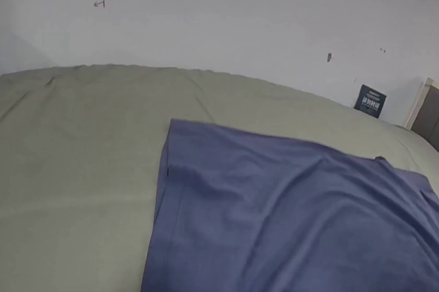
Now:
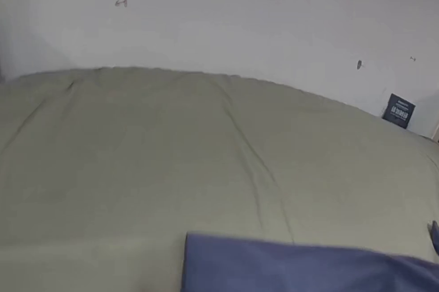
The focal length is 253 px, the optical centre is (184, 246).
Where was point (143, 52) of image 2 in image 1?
[119, 50]
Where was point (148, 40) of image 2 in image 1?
[124, 38]
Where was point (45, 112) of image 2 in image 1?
[27, 103]
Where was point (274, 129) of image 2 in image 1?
[242, 113]
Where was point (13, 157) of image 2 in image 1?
out of view
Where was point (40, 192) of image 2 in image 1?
[23, 165]
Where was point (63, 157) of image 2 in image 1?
[45, 137]
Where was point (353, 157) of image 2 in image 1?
[320, 137]
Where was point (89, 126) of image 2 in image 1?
[68, 113]
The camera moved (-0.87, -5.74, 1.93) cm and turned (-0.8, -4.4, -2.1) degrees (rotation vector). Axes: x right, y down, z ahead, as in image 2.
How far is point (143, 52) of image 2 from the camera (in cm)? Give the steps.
Match in image 1: (119, 50)
Lens distortion: too large to triangulate
Depth by eye ≈ 78.4 cm
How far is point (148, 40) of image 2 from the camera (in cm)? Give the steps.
Match in image 1: (124, 38)
Lens distortion: too large to triangulate
Depth by eye ≈ 74.8 cm
